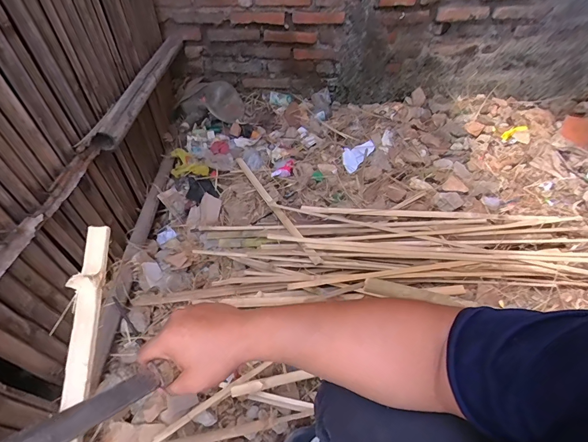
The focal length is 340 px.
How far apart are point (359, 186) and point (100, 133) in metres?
0.774

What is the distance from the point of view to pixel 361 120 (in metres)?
1.423

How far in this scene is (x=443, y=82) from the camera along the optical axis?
4.641 feet

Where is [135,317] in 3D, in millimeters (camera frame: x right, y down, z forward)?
(-379, 230, 821)

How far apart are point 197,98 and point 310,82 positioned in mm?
472

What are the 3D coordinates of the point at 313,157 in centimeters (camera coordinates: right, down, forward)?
(7.3, -23.6, 127.4)

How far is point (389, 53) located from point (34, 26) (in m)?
1.175

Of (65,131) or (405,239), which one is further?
(405,239)

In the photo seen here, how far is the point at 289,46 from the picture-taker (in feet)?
4.546

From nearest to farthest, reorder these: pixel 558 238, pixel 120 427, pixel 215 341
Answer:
pixel 215 341 < pixel 120 427 < pixel 558 238

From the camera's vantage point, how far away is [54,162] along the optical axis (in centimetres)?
71.9

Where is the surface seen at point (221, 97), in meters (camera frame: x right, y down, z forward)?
(-0.295, -0.505, 1.408)

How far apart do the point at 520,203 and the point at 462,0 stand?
879 mm

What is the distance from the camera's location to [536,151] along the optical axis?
1.300m

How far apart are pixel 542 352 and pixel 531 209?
3.559 ft

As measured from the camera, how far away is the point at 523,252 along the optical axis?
972mm

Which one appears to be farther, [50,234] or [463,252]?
[463,252]

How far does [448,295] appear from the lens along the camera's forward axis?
0.884 m

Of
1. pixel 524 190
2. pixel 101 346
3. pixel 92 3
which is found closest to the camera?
pixel 101 346

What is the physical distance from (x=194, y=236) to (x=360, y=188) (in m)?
0.563

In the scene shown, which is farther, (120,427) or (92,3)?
(92,3)

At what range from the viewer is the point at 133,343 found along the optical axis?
2.585 ft

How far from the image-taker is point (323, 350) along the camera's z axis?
35.4 cm
